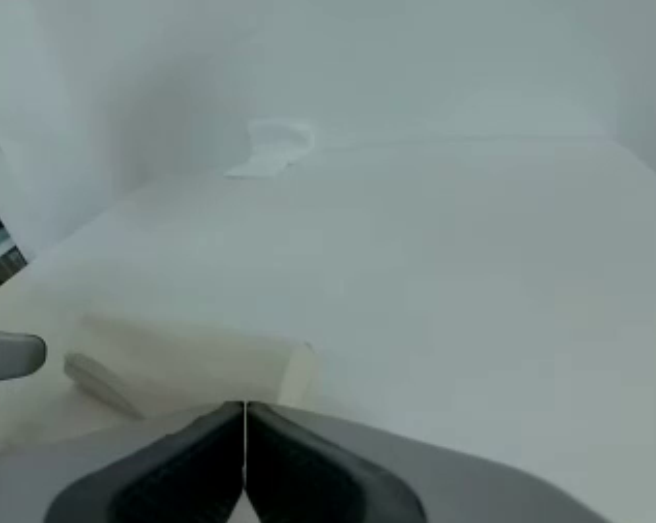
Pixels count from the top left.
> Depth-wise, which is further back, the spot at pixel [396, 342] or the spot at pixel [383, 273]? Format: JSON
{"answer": "spot at pixel [383, 273]"}
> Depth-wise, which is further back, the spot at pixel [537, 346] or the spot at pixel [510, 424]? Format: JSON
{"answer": "spot at pixel [537, 346]"}
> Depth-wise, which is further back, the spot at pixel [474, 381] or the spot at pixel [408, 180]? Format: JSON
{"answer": "spot at pixel [408, 180]"}
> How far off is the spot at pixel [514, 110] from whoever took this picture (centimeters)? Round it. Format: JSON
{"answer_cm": 36}
